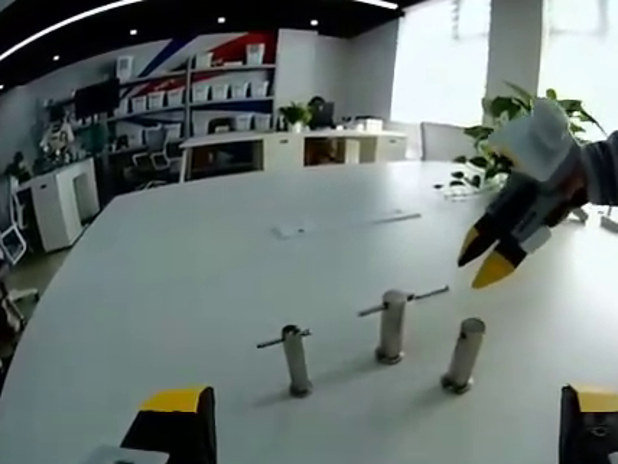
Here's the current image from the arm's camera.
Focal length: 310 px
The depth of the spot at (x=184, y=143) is 2.838 meters.
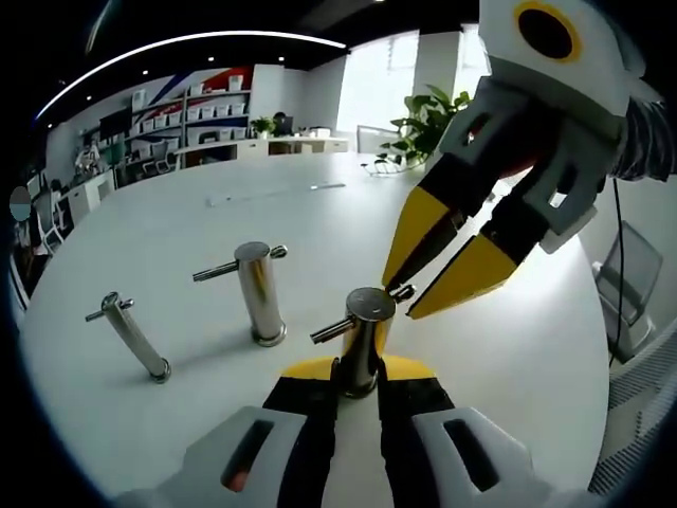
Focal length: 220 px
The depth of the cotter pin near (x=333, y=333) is 0.077 meters.
